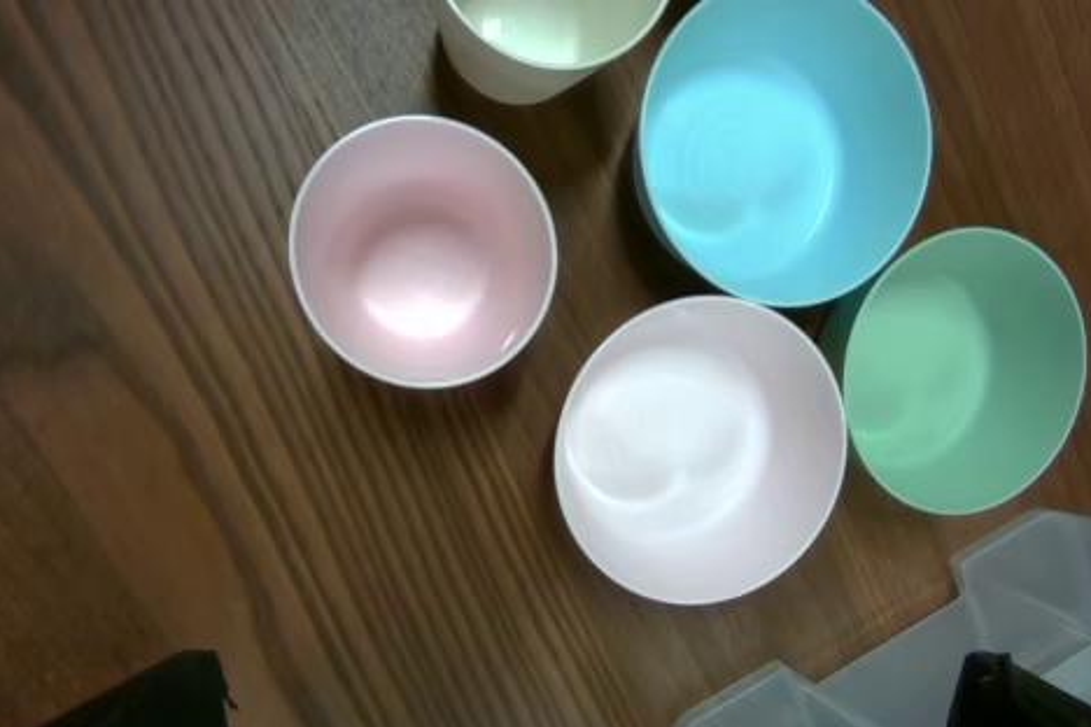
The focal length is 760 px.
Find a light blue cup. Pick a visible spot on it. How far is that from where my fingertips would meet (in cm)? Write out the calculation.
Where the fingertips would meet: at (586, 689), depth ~ 9.5 cm
Light blue cup: at (786, 138), depth ~ 32.4 cm
Ahead = object depth - fingertip depth = 32.4 - 9.5 = 22.9 cm
Right of the fingertips ~ 8.4 cm
Down from the fingertips ~ -15.5 cm
Total distance = sqrt(ahead**2 + right**2 + down**2) = sqrt(22.9**2 + 8.4**2 + (-15.5)**2) = 28.9 cm
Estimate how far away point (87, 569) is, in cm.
28.4
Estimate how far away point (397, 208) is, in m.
0.289
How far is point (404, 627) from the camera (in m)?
0.316
